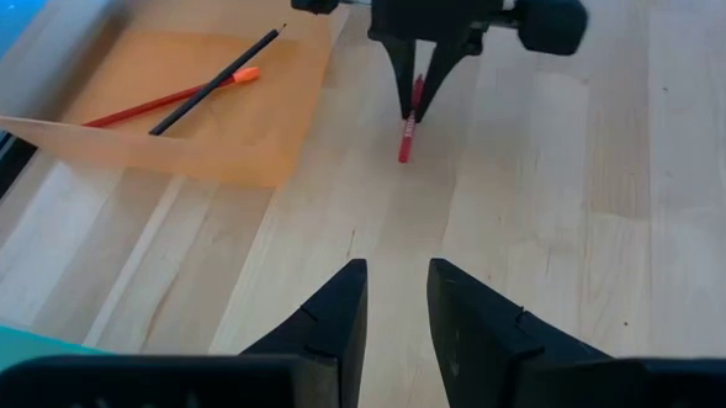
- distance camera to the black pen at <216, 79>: 37.8 centimeters.
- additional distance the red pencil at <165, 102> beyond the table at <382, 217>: 6.9 centimeters.
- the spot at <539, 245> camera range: 28.7 centimeters.
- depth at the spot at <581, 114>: 33.6 centimeters.
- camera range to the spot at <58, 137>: 31.9 centimeters.
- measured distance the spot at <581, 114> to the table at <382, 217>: 19.1 centimeters.
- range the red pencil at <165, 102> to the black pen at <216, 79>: 5.3 centimeters.
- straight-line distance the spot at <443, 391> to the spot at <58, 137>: 35.0 centimeters.
